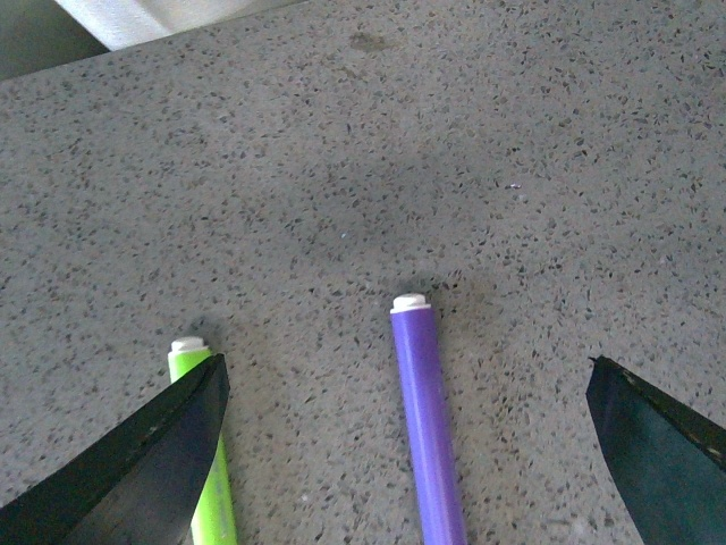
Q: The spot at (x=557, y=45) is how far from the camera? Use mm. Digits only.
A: 176
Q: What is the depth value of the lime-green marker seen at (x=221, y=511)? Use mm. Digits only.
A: 164
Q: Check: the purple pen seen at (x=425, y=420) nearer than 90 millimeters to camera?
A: No
